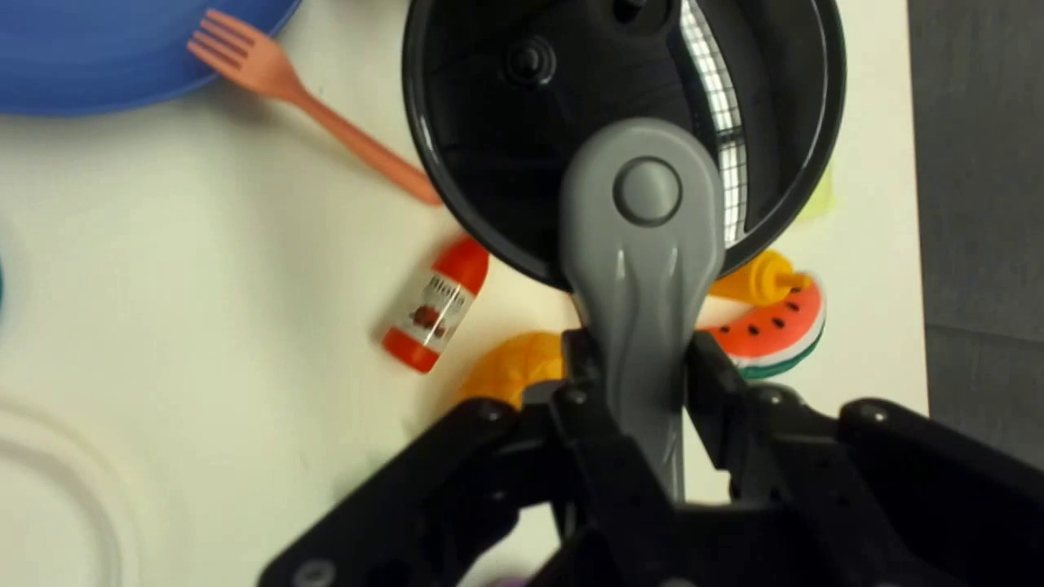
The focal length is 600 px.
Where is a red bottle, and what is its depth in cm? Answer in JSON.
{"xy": [438, 301], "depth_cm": 33.3}
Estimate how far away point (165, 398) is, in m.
0.307
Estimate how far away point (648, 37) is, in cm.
16.0
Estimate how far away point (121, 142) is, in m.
0.287
